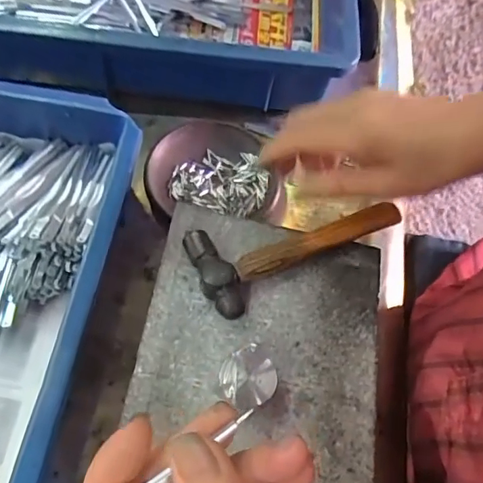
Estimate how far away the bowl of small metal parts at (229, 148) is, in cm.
42.8
